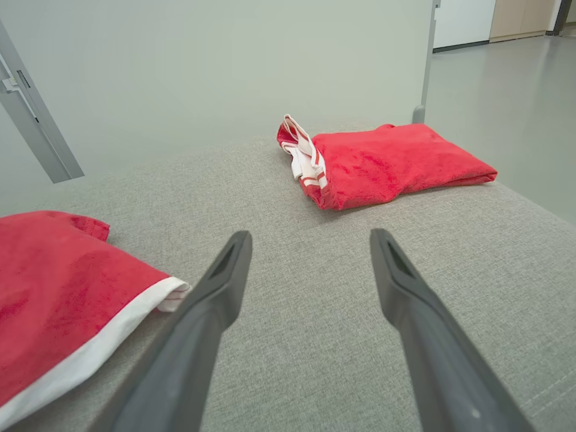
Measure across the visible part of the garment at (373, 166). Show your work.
Real size ≈ 22.0 cm
Endpoints: (292, 161), (495, 175)
Size in pixels = √((495 - 292)² + (175 - 161)²) = 203 px
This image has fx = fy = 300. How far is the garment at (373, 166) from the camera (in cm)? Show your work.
Distance = focal length · real size / size in pixels = 300 · 22.0 / 203 = 32.5 cm
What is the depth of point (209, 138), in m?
0.755
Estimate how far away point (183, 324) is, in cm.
7.0
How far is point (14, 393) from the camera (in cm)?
14.9
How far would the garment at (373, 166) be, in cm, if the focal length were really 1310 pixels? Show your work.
Distance = focal length · real size / size in pixels = 1310 · 22.0 / 203 = 142.0 cm
